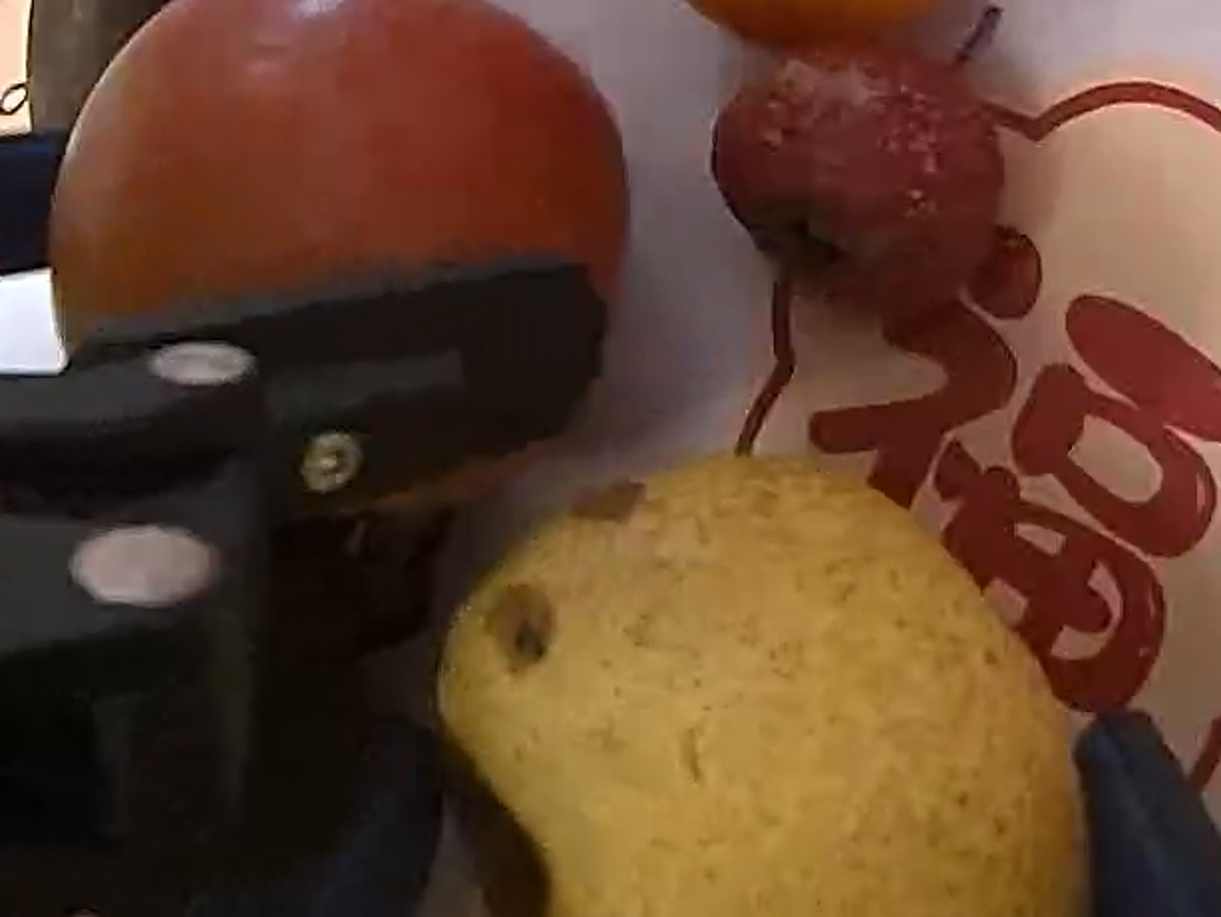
From the viewpoint of someone looking out from the camera, is the red apple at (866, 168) on their right or left?
right
Would nudging the camera rightward bring the red apple closer to the middle of the view?
yes
